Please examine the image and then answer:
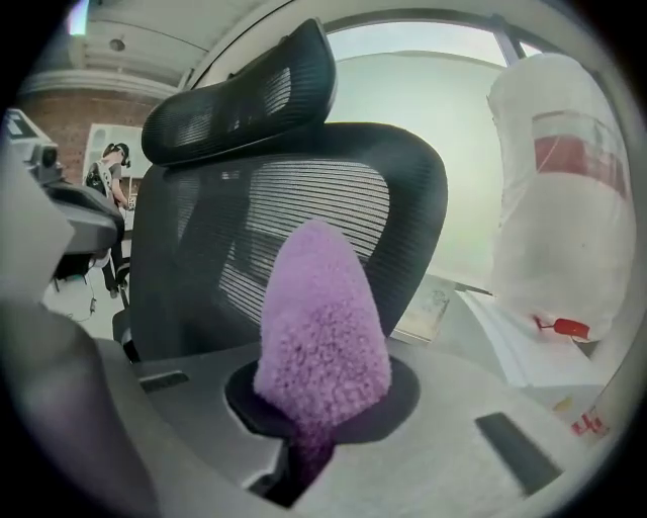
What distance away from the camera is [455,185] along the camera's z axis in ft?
1.652

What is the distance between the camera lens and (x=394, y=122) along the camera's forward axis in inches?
22.30

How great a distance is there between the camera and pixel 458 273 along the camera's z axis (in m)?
0.556

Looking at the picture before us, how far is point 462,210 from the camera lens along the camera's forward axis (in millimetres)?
508

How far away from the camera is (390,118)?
0.570m

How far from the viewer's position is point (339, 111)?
682 mm
